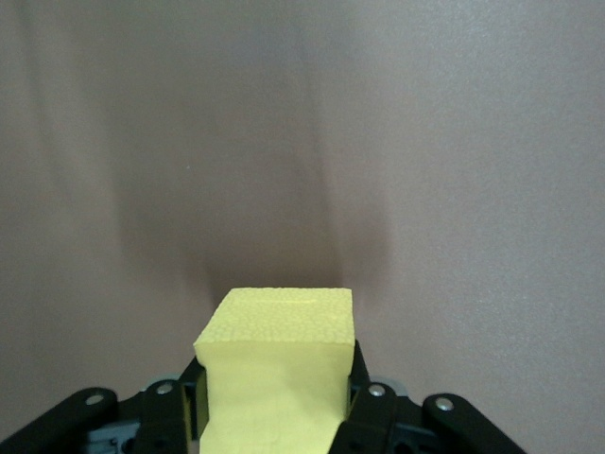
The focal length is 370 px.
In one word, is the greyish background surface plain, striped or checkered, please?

Plain

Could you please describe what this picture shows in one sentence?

A black robotic gripper holds a pale yellow foam-like block in front of a plain greyish-brown surface with soft shadows on it.

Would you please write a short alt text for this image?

A yellow block held between black gripper fingers against a plain greyish surface.

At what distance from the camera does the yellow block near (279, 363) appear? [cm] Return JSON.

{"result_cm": 12.3}

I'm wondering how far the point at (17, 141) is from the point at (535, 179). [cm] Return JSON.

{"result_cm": 28.7}

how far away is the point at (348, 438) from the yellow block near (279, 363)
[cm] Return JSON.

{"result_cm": 4.1}

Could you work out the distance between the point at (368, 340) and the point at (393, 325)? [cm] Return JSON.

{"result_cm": 1.6}

